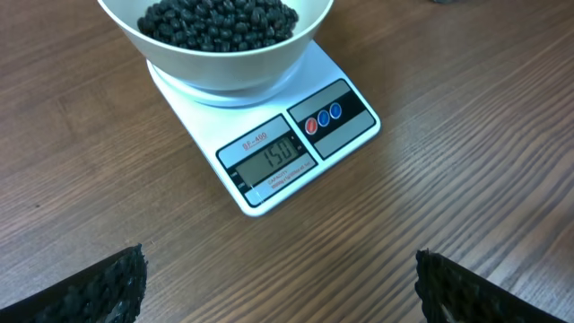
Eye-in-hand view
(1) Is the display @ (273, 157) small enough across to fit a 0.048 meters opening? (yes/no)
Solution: Yes.
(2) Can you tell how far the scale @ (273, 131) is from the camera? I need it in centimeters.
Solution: 24.8 centimeters.
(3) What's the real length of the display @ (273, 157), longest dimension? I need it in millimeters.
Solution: 51 millimeters.
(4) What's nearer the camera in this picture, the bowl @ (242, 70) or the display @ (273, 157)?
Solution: The bowl.
